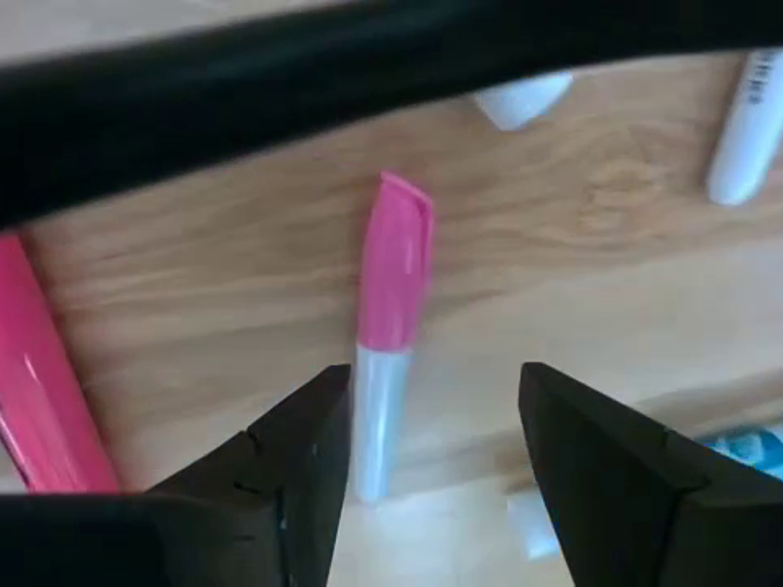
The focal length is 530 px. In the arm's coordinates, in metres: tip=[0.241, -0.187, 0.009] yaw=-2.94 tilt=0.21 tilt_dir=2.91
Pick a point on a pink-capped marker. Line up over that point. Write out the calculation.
Pink-capped marker: at (390, 279)
Where the gripper would land: (419, 342)
Error right in the picture ≈ -0.007 m
Error up in the picture ≈ 0.019 m
Picture right, in the arm's axes = (cos(yaw), sin(yaw)) = (cos(-2.94), sin(-2.94)) = (-0.980, -0.200)
Picture up, in the arm's axes = (-sin(yaw), cos(yaw)) = (0.200, -0.980)
Move = error right × picture right + error up × picture up = -0.007 × (-0.980, -0.200) + 0.019 × (0.200, -0.980) = (0.011, -0.017) m
New position = tip + move = (0.241, -0.187) + (0.011, -0.017) = (0.252, -0.204) m
Length of the move = √(0.011² + (-0.017)²) = 0.02025 m
Lined up before moving (within 0.02 m)? 0.02025 ≥ 0.02, so no
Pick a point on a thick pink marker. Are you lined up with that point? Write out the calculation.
Thick pink marker: at (7, 359)
Where the gripper would land: (419, 342)
Error right in the picture ≈ -0.085 m
Error up in the picture ≈ 0.010 m, ignoring height (the point only appears below the landing spot because of the viewpoint)
Picture right, in the arm's axes = (cos(yaw), sin(yaw)) = (cos(-2.94), sin(-2.94)) = (-0.980, -0.200)
Picture up, in the arm's axes = (-sin(yaw), cos(yaw)) = (0.200, -0.980)
Move = error right × picture right + error up × picture up = -0.085 × (-0.980, -0.200) + 0.010 × (0.200, -0.980) = (0.085, 0.007) m
New position = tip + move = (0.241, -0.187) + (0.085, 0.007) = (0.326, -0.180) m
Length of the move = √(0.085² + 0.007²) = 0.085 m
Lined up (within 0.02 m)? 0.085 ≥ 0.02, so no
